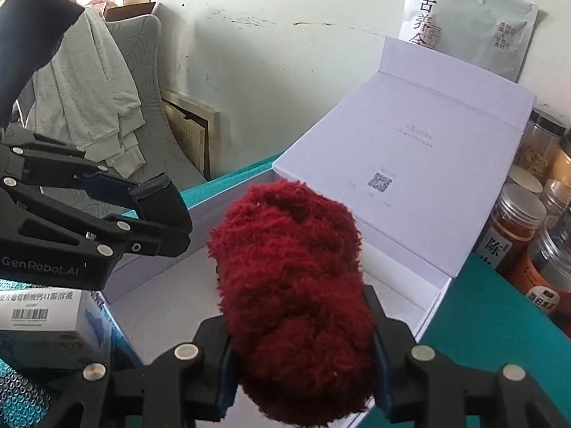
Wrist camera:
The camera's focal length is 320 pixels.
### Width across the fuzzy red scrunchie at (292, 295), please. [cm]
About 4.4 cm, judging by the image.

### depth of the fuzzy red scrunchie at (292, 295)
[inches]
3.5 in.

